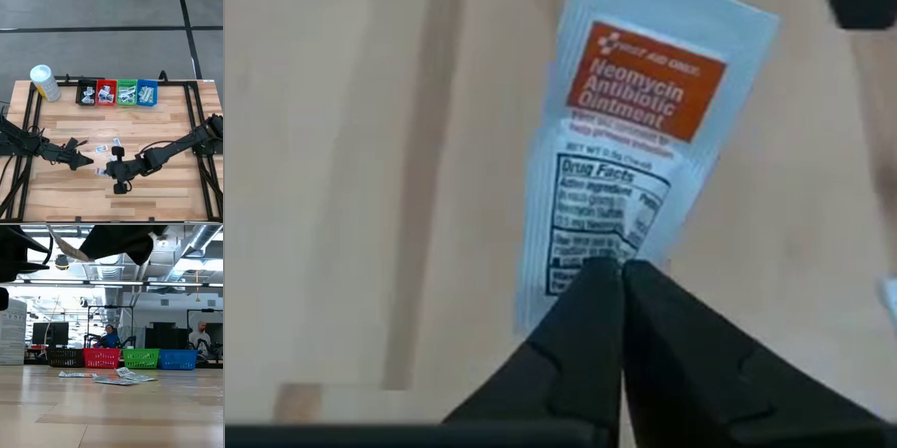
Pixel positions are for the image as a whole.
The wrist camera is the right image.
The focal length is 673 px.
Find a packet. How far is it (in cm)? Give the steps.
Pixel: (628, 139)
Edges: (537, 133), (701, 192)
Span in pixels = sqrt((701 - 537)^2 + (192 - 133)^2) = 174 px
Actual span: about 2.9 cm
Depth = focal length * actual span / span in pixels = 673 * 2.9 / 174 = 11.2 cm
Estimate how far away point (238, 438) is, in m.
0.035
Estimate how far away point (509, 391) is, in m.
0.064
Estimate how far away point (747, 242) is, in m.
0.261
